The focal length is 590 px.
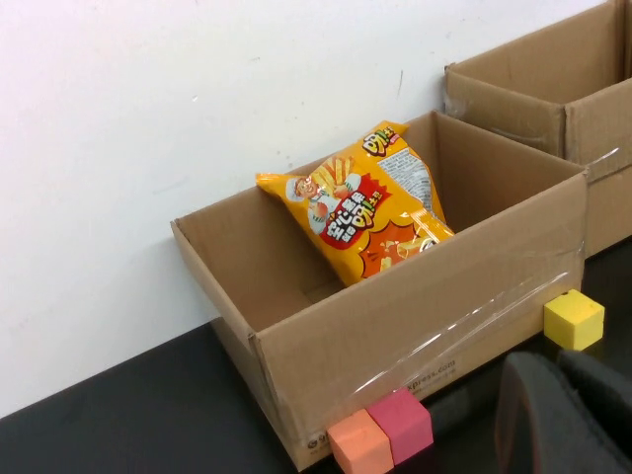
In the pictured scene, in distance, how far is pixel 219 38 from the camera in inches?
21.83

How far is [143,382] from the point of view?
0.61 metres

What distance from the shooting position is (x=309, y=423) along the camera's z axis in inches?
17.99

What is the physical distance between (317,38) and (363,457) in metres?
0.40

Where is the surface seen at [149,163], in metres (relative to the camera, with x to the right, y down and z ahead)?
(-0.156, -0.078, 0.573)

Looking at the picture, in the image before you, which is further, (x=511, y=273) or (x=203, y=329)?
(x=203, y=329)

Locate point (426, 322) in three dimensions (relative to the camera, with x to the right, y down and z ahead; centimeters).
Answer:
(9.0, 6.1, 47.1)

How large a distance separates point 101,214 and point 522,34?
51.8 cm

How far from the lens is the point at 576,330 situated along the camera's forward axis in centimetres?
52.1

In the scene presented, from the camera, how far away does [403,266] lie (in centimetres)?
43.3

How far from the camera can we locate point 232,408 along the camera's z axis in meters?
0.56

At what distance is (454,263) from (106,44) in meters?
0.35

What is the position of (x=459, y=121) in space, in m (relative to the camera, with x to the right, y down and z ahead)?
(0.154, -0.129, 0.626)

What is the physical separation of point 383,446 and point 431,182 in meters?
0.26

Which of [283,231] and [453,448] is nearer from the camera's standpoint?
[453,448]

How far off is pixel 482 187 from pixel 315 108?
19.2 cm

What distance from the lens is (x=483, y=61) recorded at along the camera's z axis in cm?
65.9

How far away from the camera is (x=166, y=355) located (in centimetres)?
64.0

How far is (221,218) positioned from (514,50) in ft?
1.24

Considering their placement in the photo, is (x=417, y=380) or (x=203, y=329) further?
(x=203, y=329)

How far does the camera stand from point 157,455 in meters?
0.53
